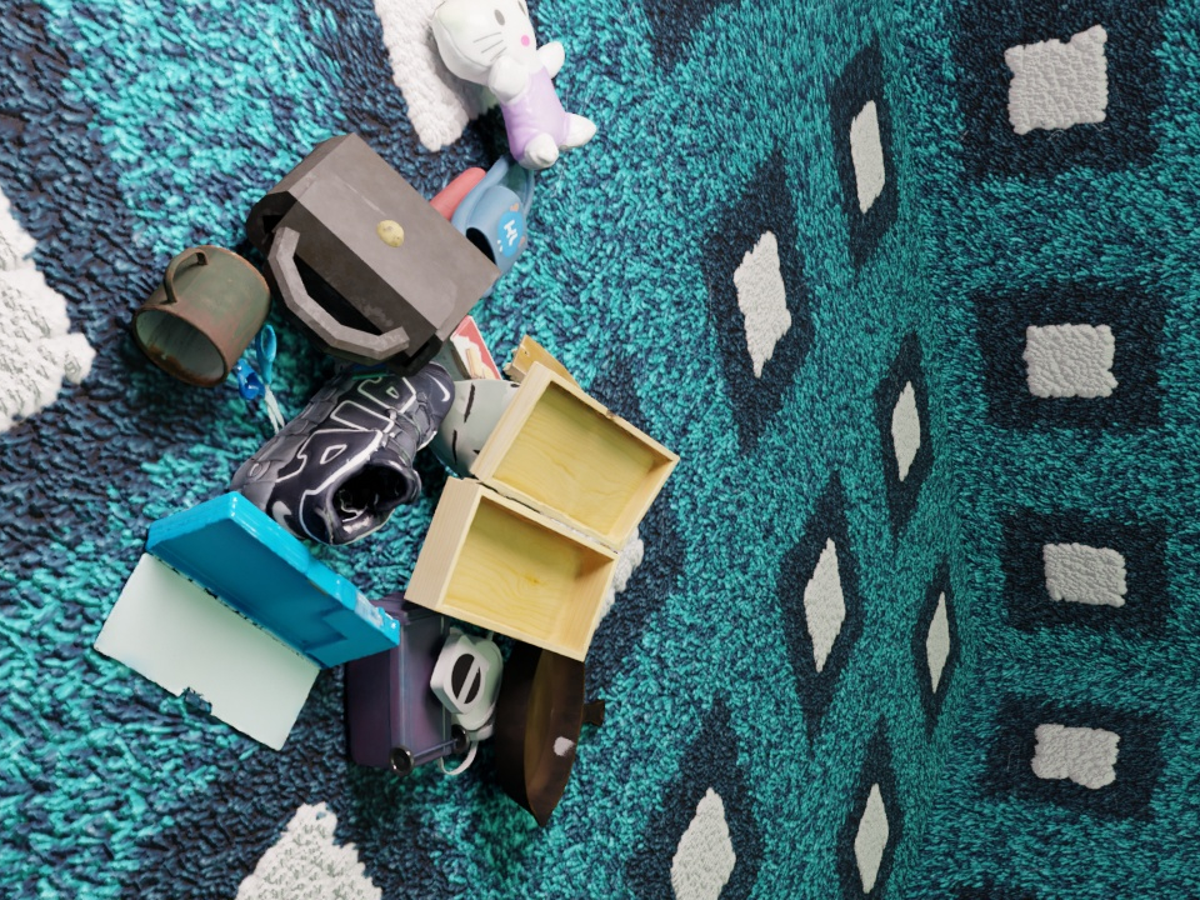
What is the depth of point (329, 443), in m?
0.962
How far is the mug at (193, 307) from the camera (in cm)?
89.7
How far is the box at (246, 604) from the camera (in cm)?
98.0
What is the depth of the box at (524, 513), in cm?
114.4
